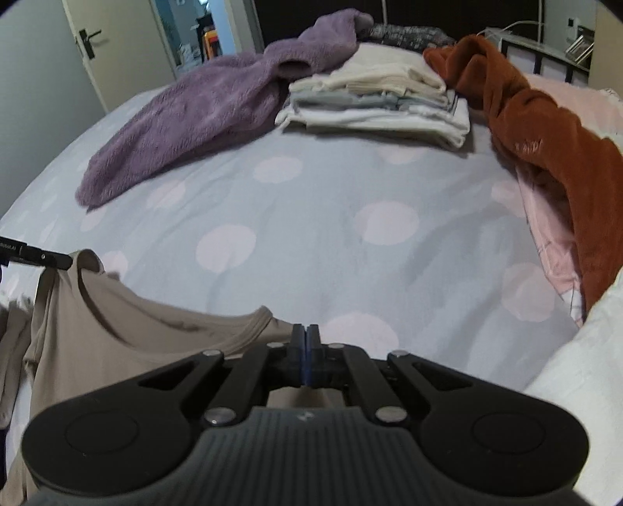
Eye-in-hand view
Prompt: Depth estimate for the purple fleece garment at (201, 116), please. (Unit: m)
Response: 0.437 m

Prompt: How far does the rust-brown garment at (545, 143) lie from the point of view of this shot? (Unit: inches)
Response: 8.7 in

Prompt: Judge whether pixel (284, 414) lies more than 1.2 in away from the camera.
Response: yep

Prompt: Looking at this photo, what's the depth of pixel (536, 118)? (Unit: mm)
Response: 236 mm

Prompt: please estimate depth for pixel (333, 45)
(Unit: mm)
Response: 411 mm

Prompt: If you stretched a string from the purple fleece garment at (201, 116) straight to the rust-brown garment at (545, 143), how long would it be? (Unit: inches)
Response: 20.1 in

